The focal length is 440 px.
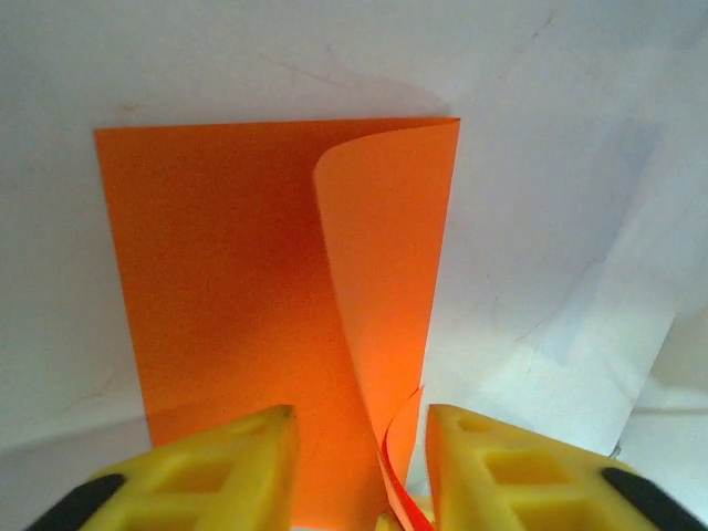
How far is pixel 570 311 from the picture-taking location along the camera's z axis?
0.901ft

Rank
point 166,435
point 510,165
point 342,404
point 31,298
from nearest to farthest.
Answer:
1. point 31,298
2. point 166,435
3. point 342,404
4. point 510,165

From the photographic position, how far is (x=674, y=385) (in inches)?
24.71

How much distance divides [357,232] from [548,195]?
0.117 meters

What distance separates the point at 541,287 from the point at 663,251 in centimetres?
24.6

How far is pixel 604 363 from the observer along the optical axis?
15.35 inches

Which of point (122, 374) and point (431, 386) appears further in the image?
point (431, 386)

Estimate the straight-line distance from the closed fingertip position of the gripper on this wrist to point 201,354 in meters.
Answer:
0.041

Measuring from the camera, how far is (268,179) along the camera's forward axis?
98 mm

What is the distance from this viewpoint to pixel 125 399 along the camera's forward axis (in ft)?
0.310

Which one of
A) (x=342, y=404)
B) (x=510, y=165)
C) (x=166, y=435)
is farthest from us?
(x=510, y=165)

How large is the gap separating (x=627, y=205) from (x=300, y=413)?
256 millimetres

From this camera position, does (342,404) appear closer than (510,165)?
Yes

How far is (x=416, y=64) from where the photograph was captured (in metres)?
0.117

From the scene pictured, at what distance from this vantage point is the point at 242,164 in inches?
3.67

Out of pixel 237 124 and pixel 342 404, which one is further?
pixel 342 404

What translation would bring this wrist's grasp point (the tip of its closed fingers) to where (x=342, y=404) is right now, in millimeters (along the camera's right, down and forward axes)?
(-6, 11, 51)

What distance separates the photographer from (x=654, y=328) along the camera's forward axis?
19.44 inches

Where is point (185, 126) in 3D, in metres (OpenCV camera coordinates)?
(-0.032, -0.027, 0.083)

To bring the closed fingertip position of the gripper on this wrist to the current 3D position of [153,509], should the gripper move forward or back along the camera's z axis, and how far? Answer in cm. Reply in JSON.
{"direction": "back", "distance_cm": 3.5}

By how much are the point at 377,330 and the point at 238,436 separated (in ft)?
0.241

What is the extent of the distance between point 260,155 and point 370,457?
0.124m

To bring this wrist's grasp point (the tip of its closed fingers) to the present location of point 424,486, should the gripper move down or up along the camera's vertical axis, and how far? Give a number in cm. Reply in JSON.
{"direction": "down", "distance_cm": 7.7}

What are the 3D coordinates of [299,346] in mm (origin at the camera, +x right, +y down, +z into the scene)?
(-16, 23, 122)

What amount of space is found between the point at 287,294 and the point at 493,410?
0.180 metres

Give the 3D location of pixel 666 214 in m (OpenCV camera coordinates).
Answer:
(0.257, -0.042, 0.354)

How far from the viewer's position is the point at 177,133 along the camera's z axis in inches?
3.25
